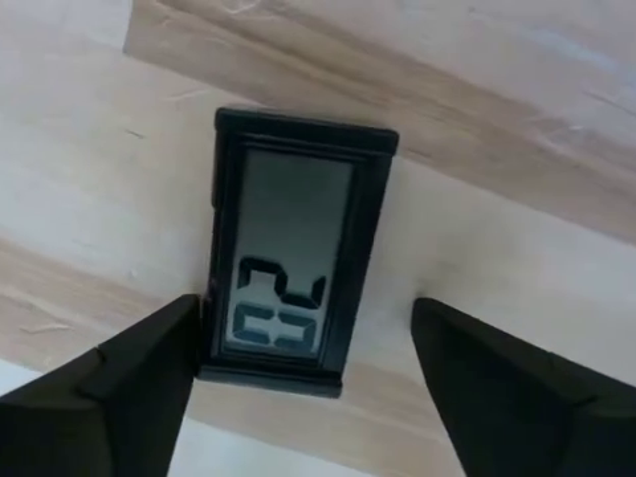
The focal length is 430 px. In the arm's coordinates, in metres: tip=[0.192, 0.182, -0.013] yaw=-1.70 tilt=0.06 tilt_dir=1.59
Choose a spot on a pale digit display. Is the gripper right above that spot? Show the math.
Pale digit display: pixel (298, 252)
Spot straight below the gripper: (308, 313)
Gap right in the image ≈ -0.003 m
Gap up in the image ≈ 0.019 m
Image right, in the arm's axes = (cos(yaw), sin(yaw)) = (cos(-1.70), sin(-1.70)) = (-0.129, -0.992)
Image up, in the arm's axes = (-sin(yaw), cos(yaw)) = (0.992, -0.129)
Move = gap right × image right + gap up × image up = -0.003 × (-0.129, -0.992) + 0.019 × (0.992, -0.129) = (0.019, 0.001) m
Goal = tip + move = (0.192, 0.182) + (0.019, 0.001) = (0.211, 0.183) m
Distance to move = √(0.019² + 0.001²) = 0.019 m
Lined up (within 0.02 m)? 0.019 < 0.02, so yes
